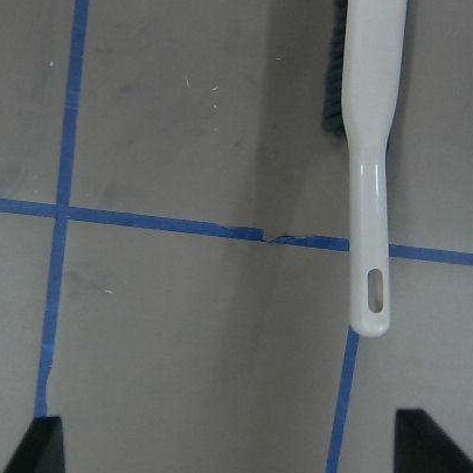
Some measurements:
quick check: the handle at pixel (370,250) left or right of the tool tip -> right
distance from camera to the handle at pixel (370,250)? Measure in millimetres. Roughly is fine. Digits only. -> 346
